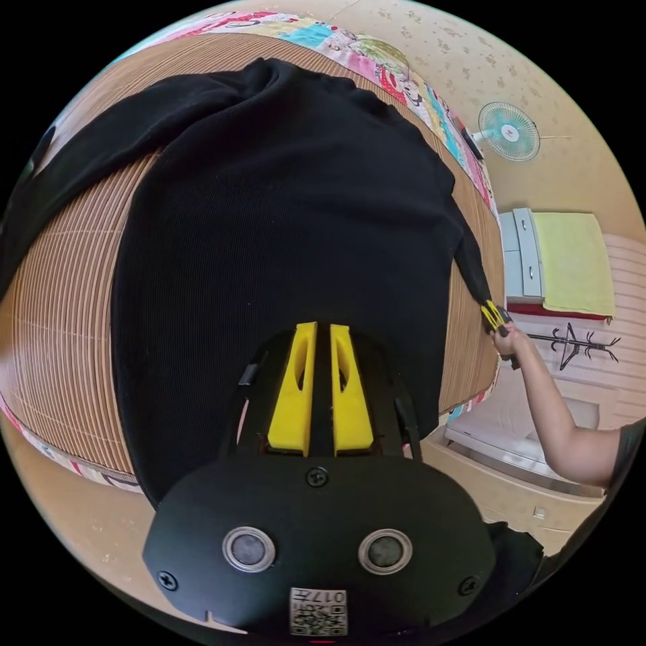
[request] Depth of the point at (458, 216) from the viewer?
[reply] 36 cm
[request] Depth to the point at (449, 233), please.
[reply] 34 cm
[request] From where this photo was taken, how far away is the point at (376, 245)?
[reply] 26 cm
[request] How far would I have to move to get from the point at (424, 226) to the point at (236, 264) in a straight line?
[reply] 34 cm
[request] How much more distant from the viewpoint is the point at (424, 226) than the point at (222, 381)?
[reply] 12 cm
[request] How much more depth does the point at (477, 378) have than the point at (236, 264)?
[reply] 40 cm
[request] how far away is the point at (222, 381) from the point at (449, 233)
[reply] 51 cm
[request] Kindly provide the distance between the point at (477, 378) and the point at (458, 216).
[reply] 58 cm
